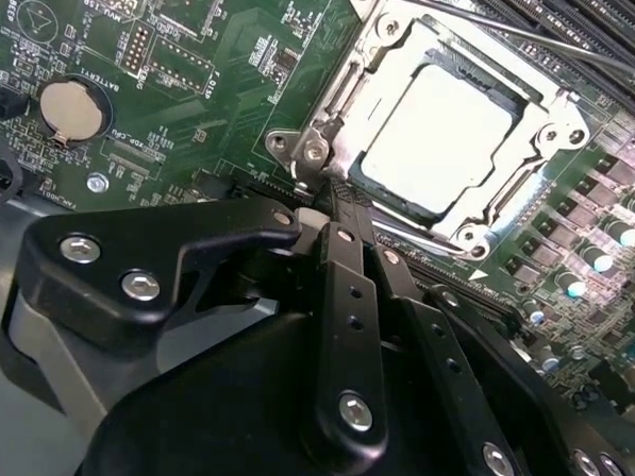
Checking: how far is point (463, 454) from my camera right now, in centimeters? 6.5
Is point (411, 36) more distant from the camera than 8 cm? yes
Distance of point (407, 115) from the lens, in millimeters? 141
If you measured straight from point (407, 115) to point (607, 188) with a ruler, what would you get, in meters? 0.086
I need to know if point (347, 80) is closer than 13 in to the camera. yes
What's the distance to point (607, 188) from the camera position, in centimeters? 16.1
